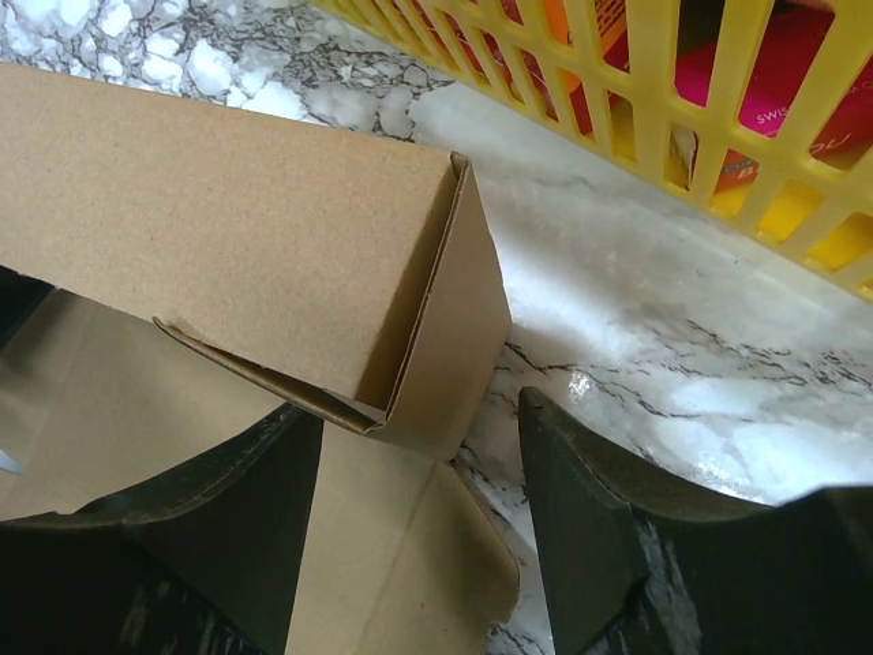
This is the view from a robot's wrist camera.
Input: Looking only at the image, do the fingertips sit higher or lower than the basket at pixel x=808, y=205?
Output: lower
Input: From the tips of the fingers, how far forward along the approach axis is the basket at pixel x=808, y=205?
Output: 22 mm
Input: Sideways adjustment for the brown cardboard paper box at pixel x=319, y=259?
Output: left: 16 mm
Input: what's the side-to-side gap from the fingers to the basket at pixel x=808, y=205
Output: right: 93 mm
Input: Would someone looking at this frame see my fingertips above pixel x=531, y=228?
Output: no
